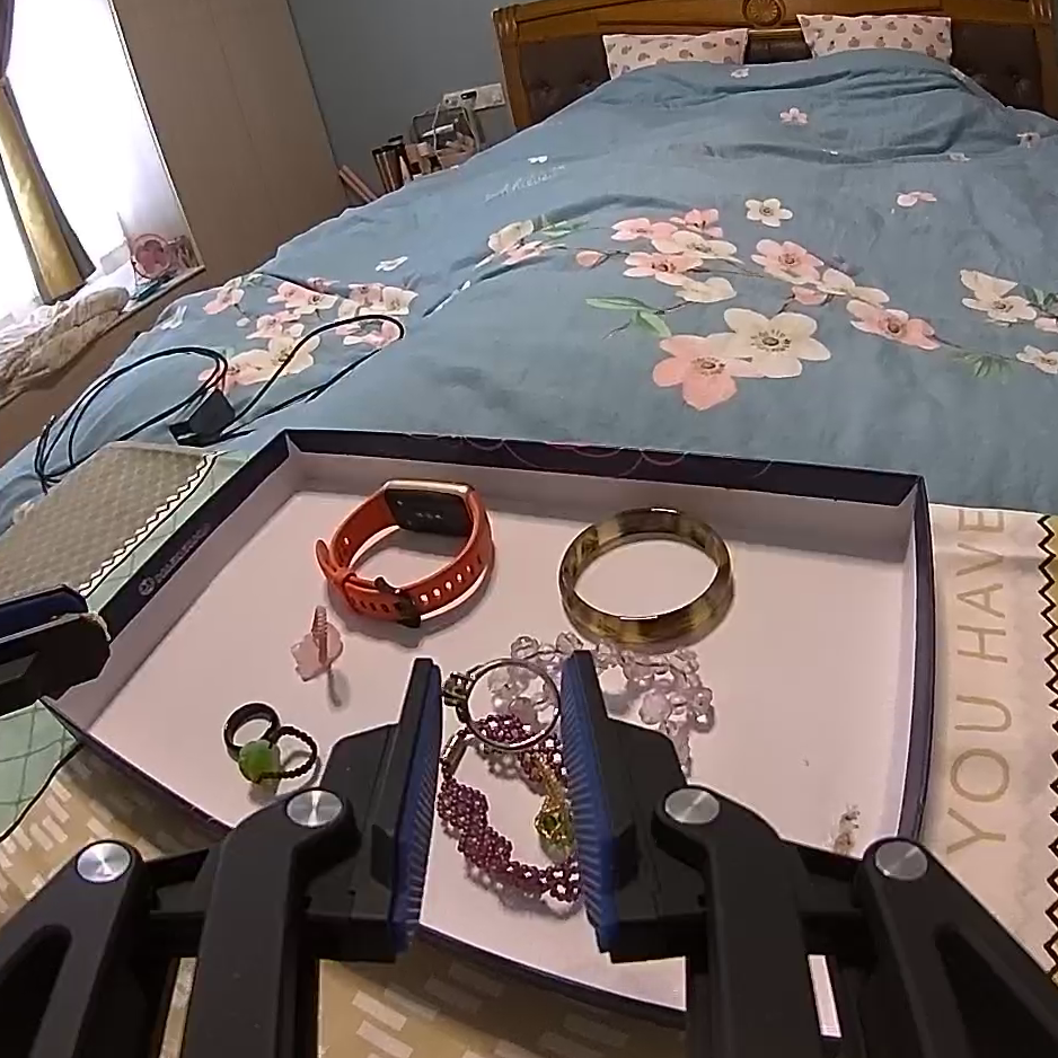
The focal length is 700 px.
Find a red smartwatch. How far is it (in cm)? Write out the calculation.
Position in the image: (446, 509)
Opposite edges: (344, 602), (478, 498)
Apparent size = sqrt((478 - 344)^2 + (602 - 498)^2) = 170 px
Real size: about 6.6 cm
Depth = focal length * real size / apparent size = 700 * 6.6 / 170 = 27.2 cm
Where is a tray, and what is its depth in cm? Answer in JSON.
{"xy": [816, 667], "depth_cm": 20.0}
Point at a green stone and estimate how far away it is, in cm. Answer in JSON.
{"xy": [257, 759], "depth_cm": 21.0}
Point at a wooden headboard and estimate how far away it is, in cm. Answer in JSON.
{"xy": [985, 10], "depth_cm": 116.4}
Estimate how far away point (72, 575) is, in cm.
34.7
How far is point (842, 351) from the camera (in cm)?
47.0
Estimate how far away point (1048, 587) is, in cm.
18.9
